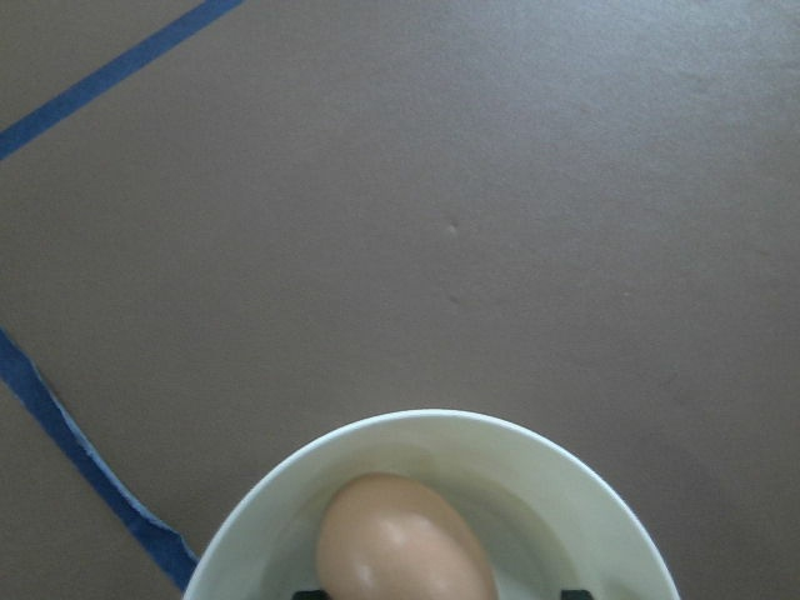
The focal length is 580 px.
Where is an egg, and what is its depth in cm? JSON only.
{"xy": [393, 543], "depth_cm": 14.5}
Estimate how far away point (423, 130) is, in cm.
23.3
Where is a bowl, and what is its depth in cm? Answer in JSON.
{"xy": [554, 528], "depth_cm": 17.0}
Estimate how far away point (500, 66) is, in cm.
24.7
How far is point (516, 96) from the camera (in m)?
0.243
